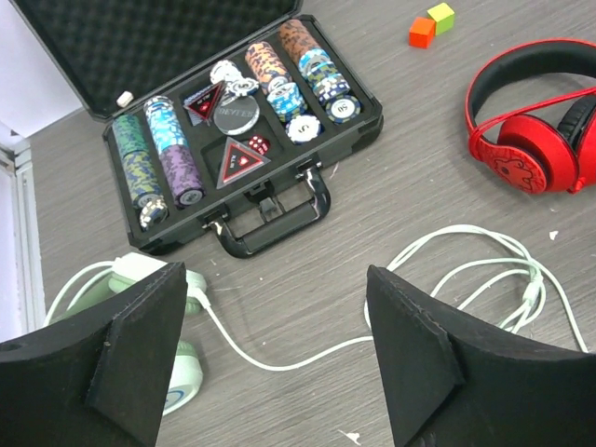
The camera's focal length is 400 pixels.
> Tell me how far it is between the surface at 437,344 and the surface at 571,199. I need it in inches.
about 16.7 inches
> Tell me how far it is between the surface at 487,414 and the surface at 158,194. I need it in inches.
about 18.4 inches
> Tell me how far it is between the surface at 397,286 and the surface at 466,161. I need it in inches.
about 15.4 inches
> Report the depth value at the surface at 437,344. I need it in inches.
about 3.2 inches
> Would the surface at 562,340 be more than 25 inches from the camera in this shot?
no
